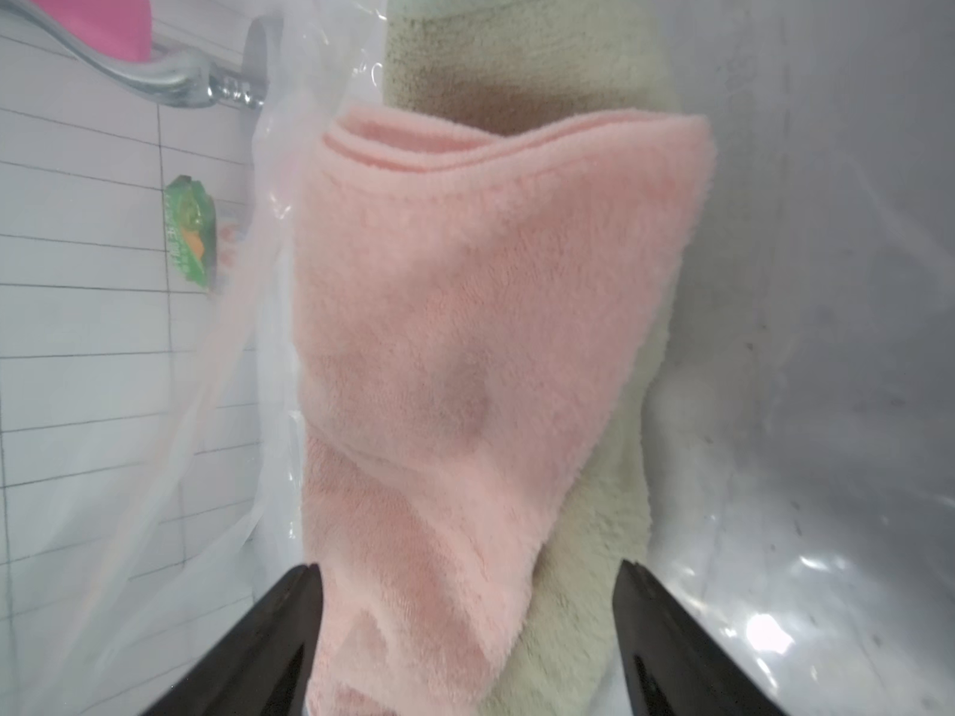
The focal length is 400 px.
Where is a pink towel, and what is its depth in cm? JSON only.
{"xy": [486, 261], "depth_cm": 11.0}
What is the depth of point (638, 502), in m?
0.123
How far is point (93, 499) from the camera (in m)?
0.531
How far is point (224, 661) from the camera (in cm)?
6.5
